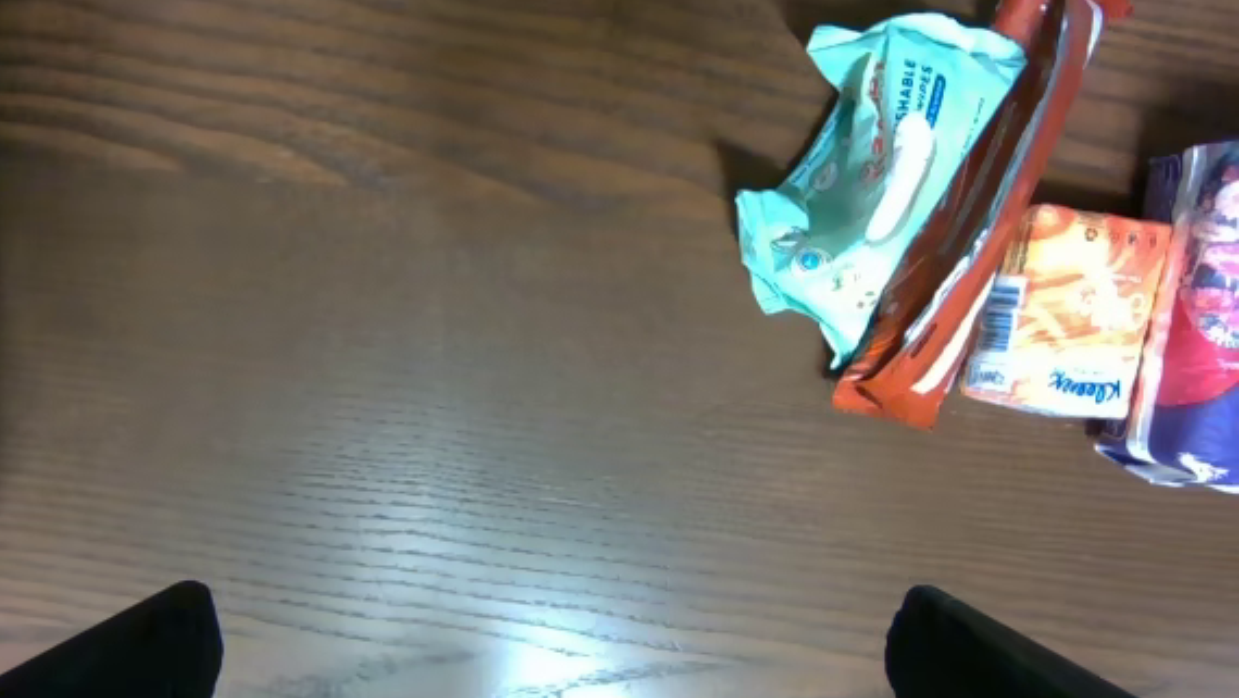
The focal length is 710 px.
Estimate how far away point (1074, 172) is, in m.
0.275
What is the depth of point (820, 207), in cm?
24.7
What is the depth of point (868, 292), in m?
0.244
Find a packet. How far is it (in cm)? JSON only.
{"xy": [1068, 312], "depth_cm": 25.1}
